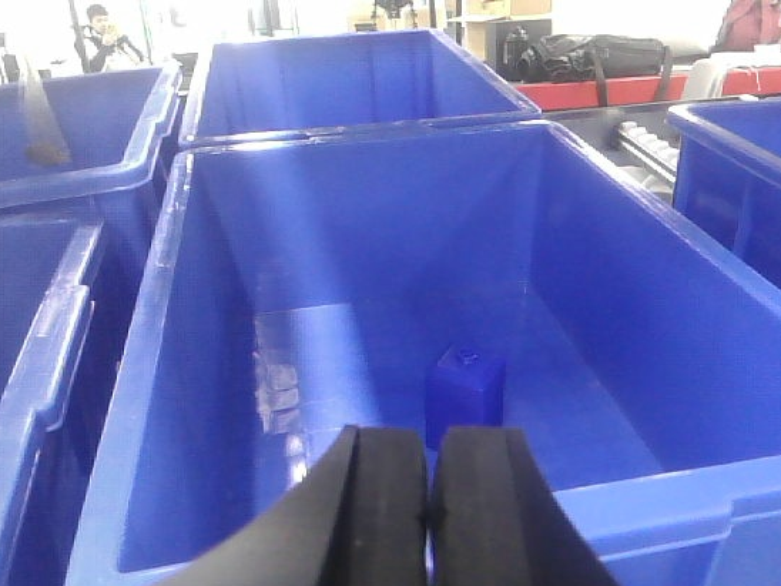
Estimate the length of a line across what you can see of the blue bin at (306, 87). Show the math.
Physical size ≈ 34.6 cm
Opposite edges: (189, 97), (491, 72)
Apparent size = √((491 - 189)² + (97 - 72)²) = 303 px
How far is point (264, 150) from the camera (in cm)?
63.0
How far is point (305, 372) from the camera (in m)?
0.620
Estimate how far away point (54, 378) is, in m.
0.352
